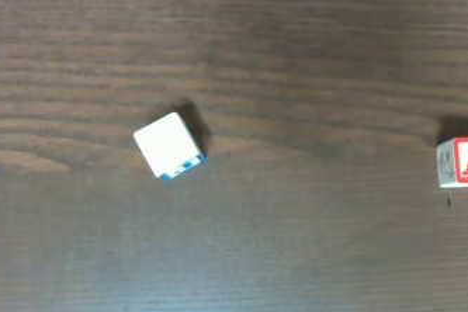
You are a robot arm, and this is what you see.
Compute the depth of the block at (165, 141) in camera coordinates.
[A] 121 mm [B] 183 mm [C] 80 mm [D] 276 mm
D
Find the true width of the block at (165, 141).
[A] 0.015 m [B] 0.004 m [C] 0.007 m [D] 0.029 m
D
